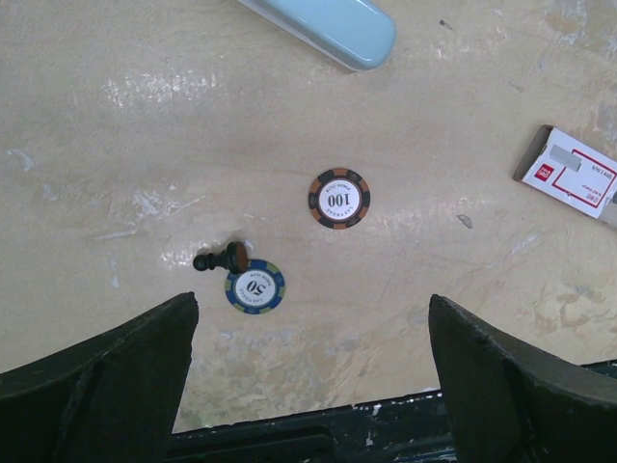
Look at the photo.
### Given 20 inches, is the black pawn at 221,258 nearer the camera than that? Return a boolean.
True

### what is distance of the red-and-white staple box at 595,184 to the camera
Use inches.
10.4 inches.

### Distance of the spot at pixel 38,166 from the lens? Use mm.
249 millimetres.

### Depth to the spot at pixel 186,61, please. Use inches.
9.3 inches.

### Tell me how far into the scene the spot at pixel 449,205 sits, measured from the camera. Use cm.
27.5 centimetres.

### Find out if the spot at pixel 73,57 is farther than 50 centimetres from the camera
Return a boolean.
False

